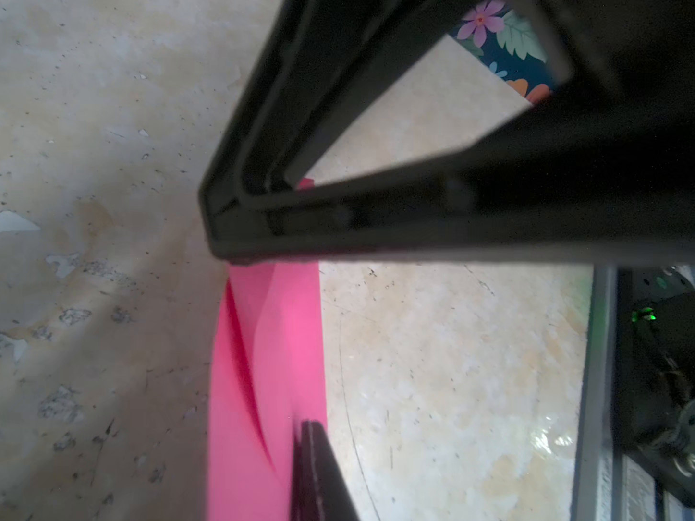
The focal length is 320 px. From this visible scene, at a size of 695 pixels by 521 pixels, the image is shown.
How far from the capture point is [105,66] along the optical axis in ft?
0.58

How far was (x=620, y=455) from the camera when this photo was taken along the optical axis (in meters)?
0.23

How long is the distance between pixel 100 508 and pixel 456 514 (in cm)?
15.5

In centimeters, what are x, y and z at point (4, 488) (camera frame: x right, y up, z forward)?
(-11.6, -7.2, 9.2)

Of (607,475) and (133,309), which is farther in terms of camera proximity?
(607,475)

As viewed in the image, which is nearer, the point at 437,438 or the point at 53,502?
the point at 53,502

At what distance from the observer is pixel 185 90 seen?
0.20 meters

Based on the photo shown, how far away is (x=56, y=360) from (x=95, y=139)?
111 millimetres

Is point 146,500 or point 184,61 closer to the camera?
point 146,500

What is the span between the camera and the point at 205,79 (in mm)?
210

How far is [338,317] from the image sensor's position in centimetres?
18.0

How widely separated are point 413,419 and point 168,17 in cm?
30.3

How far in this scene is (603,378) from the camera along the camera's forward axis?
260mm

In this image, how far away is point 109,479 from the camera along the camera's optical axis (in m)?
0.11

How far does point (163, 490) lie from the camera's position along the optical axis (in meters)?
0.11

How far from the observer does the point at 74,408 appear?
11.0 cm

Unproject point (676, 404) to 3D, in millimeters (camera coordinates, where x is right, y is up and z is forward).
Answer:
(224, -93, 262)

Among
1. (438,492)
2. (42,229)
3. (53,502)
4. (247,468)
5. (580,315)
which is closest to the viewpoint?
(247,468)

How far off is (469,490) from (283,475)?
0.14 meters

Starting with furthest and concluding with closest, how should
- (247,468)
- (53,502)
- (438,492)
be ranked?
(438,492) → (53,502) → (247,468)

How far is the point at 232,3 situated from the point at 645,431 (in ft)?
1.39

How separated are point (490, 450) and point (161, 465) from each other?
0.17 m

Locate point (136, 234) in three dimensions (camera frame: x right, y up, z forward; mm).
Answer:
(-106, 12, 146)
